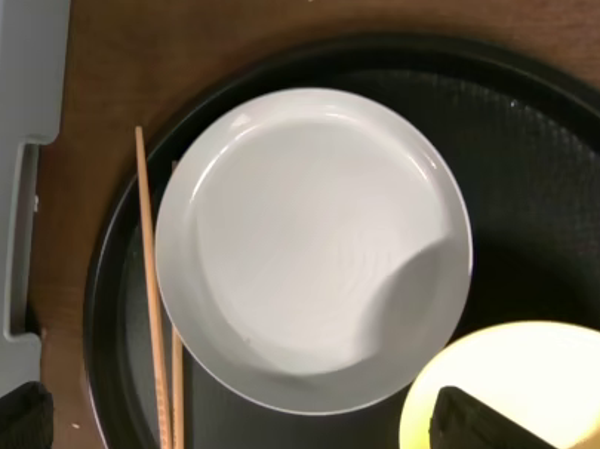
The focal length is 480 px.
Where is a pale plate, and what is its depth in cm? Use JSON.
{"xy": [313, 227], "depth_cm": 29.1}
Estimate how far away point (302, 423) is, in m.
0.30
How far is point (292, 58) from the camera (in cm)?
28.2
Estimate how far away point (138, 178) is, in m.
0.33
